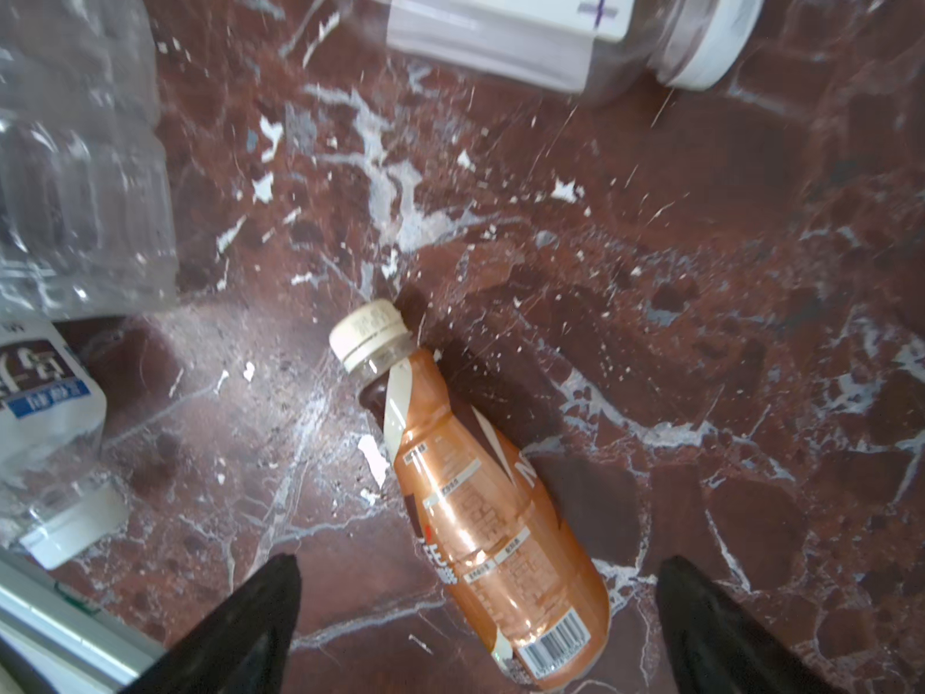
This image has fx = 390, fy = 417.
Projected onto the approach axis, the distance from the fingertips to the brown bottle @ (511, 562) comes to 0.039 metres.
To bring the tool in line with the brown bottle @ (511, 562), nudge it right.
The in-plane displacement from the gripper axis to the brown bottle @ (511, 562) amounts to 0.017 metres right and 0.050 metres down.
